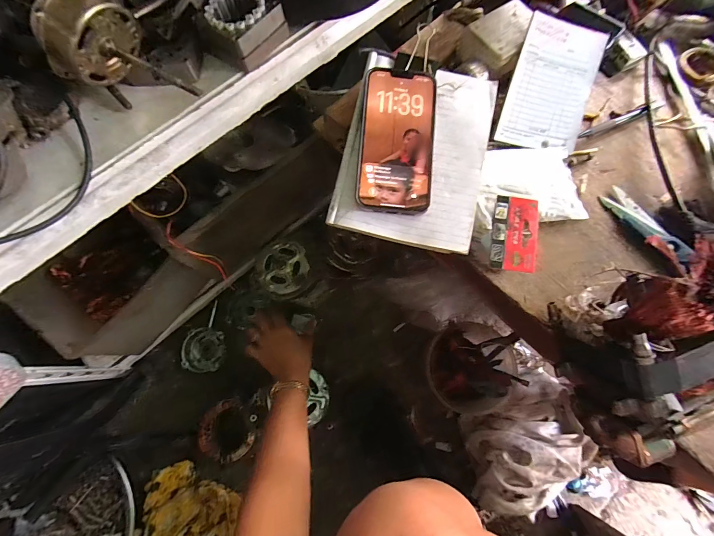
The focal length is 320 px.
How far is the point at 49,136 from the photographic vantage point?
12.27 inches

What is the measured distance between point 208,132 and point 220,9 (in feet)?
0.39

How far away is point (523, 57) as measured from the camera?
389mm

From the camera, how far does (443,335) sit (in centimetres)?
50.3

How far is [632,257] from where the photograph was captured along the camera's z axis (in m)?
0.37

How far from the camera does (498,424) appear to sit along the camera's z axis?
54.3 cm

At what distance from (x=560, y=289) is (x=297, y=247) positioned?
44.4 centimetres

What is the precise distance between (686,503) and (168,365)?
3.319 ft

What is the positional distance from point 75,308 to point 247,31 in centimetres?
57.9

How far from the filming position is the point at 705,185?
0.39 meters

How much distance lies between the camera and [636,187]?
0.41 m

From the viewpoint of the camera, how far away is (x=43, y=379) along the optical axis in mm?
481

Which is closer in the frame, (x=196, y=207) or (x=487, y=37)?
(x=487, y=37)

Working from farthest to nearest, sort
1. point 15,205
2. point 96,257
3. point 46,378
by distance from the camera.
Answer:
point 96,257
point 46,378
point 15,205

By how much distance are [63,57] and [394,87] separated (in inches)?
11.68

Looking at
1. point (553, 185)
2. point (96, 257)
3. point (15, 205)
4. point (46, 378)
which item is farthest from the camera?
point (96, 257)

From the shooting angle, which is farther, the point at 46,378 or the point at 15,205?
the point at 46,378

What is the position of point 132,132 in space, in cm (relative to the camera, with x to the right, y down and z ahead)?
(-22.3, -13.5, 31.9)

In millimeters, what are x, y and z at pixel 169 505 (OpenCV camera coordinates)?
(-324, 411, 554)

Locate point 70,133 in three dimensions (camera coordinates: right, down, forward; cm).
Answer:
(-28.5, -13.3, 31.9)

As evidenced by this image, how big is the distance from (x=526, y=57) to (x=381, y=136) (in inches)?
8.54

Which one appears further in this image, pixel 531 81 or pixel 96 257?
pixel 96 257

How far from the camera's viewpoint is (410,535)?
178 mm
